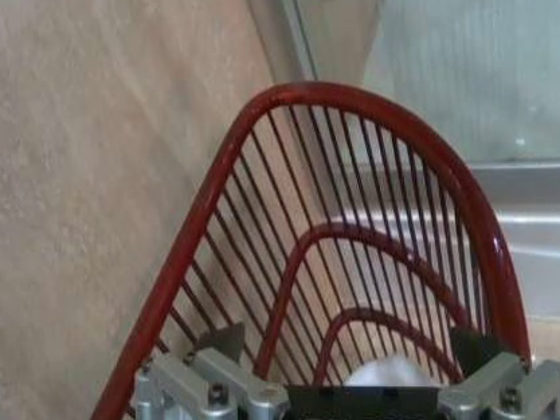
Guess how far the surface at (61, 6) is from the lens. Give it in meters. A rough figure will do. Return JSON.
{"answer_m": 0.31}
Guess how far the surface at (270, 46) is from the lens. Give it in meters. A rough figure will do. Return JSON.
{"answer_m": 0.50}
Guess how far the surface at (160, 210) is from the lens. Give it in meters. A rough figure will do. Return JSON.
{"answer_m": 0.39}
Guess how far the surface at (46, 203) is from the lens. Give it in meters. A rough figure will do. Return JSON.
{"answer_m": 0.31}
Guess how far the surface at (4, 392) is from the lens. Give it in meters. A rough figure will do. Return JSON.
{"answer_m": 0.29}
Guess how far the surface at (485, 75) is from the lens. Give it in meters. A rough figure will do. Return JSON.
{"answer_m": 0.47}
